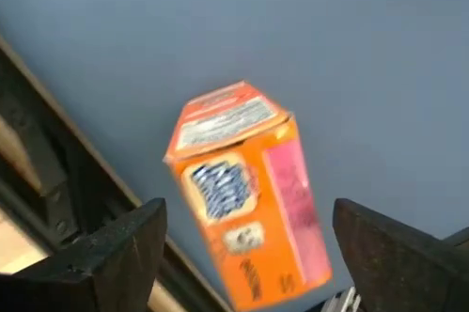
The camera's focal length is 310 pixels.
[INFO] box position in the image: (320, 258)
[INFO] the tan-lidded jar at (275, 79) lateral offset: not visible
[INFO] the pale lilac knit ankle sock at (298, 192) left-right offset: pale lilac knit ankle sock not found
